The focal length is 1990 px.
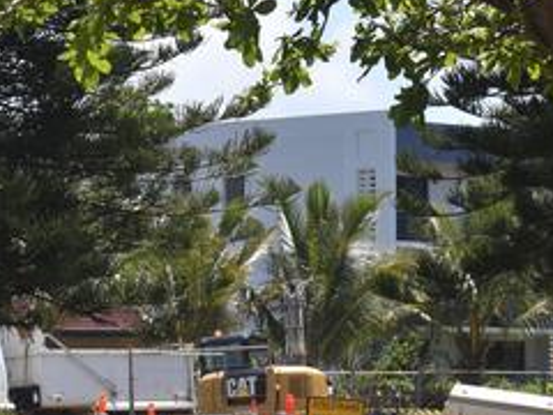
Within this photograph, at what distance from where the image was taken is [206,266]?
48.0 meters

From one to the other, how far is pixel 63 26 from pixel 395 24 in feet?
19.5

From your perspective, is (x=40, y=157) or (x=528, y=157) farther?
(x=528, y=157)

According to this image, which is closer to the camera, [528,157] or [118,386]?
[528,157]

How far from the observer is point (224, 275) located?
4929 cm

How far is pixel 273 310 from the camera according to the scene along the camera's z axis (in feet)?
168

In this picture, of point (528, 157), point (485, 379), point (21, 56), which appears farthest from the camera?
point (485, 379)

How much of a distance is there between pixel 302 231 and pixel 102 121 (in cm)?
2803

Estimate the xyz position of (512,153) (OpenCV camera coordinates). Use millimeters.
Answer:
(3095, -713, 26053)

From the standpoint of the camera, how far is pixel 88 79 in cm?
1372

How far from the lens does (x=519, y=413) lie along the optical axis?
35522 millimetres

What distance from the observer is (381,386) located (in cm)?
4364

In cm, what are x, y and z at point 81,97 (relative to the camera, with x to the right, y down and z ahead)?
(-206, -116, 2140)

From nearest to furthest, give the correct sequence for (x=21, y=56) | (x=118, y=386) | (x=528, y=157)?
(x=21, y=56) < (x=528, y=157) < (x=118, y=386)

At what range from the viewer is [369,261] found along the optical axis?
164 ft

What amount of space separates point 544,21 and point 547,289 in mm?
17669

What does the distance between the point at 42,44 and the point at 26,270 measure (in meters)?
2.34

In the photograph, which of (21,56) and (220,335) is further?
(220,335)

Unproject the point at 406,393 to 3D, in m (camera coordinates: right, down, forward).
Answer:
(2.86, 4.08, 43.72)

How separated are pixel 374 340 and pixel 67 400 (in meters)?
15.2

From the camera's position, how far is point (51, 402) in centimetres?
3674

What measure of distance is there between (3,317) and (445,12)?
776 centimetres

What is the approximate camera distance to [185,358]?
38116mm
